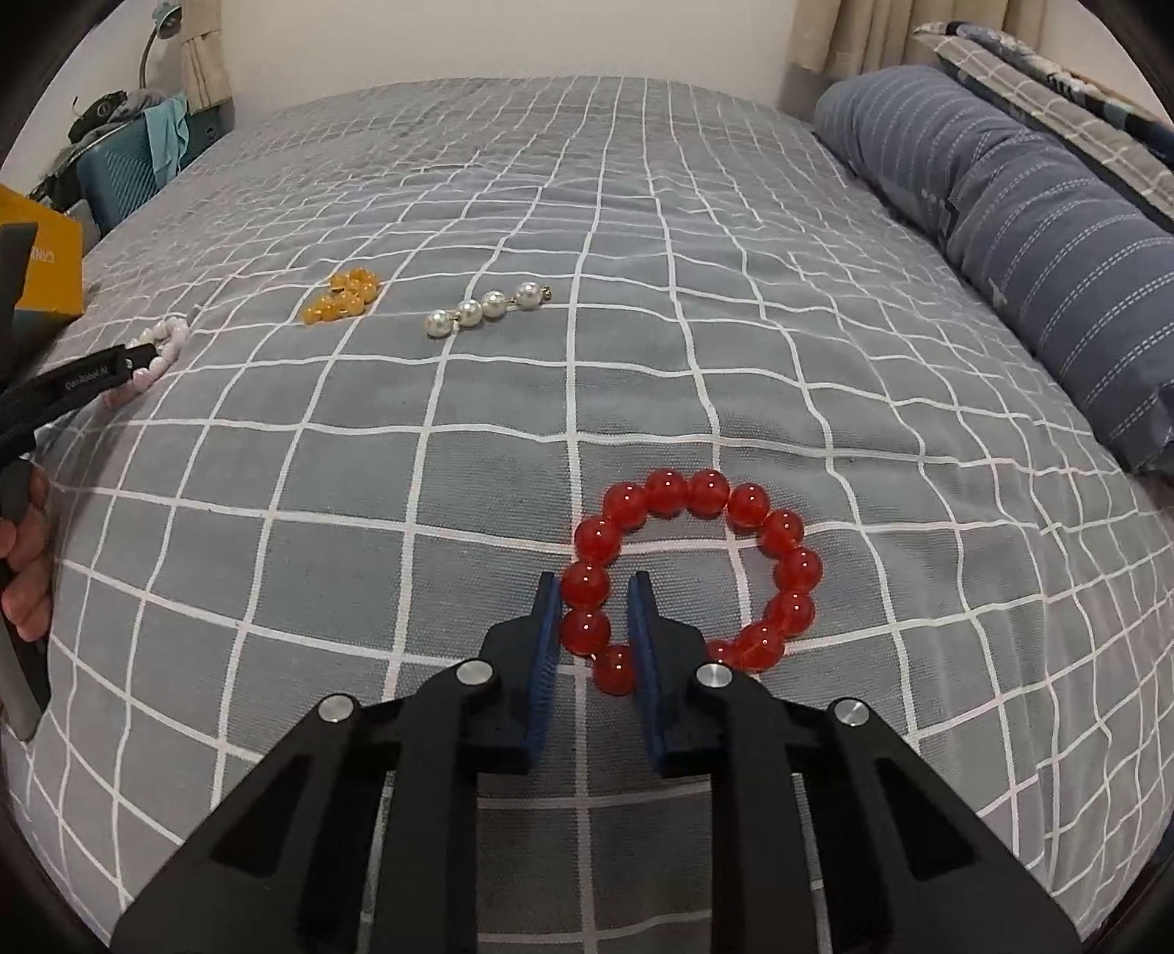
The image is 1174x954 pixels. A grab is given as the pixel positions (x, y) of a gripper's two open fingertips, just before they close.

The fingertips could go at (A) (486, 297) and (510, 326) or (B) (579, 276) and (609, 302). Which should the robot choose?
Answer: A

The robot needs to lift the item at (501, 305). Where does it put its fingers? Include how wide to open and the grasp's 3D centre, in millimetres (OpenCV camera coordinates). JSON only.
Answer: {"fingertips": [[475, 287], [512, 344]], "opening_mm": 54, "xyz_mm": [-46, -72, 182]}

